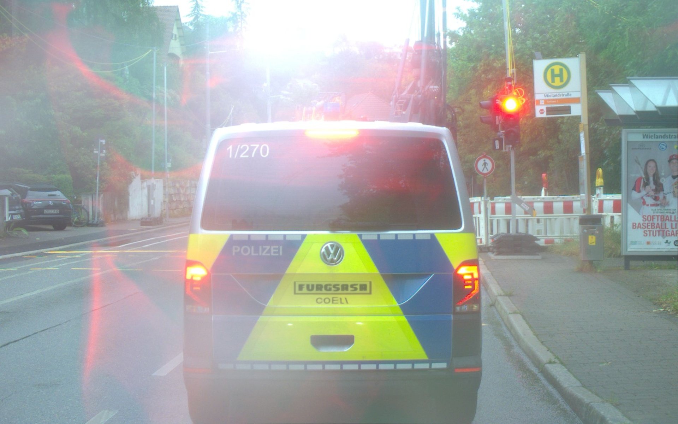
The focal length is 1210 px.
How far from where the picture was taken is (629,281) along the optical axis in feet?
56.1

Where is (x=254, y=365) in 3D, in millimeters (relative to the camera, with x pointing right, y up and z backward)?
(-479, -908, -7015)

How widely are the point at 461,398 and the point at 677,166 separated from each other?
12.9 metres

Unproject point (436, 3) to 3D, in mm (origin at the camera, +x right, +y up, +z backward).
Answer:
(4783, 9730, -58032)

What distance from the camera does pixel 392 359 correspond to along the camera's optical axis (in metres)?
6.98

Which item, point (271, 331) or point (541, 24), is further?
point (541, 24)

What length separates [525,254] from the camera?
22.1 m

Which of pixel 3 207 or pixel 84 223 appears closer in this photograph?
pixel 3 207

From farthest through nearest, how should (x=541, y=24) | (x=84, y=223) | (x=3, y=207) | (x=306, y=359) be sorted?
(x=84, y=223) → (x=541, y=24) → (x=3, y=207) → (x=306, y=359)

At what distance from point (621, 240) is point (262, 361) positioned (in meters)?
16.5

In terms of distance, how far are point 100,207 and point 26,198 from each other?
5.93 meters

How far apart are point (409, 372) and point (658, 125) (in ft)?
42.8

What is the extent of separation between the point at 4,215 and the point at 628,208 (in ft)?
53.6

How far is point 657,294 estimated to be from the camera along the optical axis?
50.6 feet

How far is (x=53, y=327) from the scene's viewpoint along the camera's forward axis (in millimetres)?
13126

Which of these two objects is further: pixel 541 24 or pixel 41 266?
pixel 541 24

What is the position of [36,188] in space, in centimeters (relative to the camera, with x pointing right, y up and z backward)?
(-909, 59, -3657)

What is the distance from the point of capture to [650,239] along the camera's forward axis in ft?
62.4

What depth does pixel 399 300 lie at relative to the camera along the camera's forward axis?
7031 mm

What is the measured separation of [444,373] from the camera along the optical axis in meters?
7.01

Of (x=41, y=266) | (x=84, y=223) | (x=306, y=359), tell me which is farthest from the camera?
(x=84, y=223)

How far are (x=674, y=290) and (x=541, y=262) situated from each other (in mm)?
5599

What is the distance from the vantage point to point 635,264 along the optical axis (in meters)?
20.8
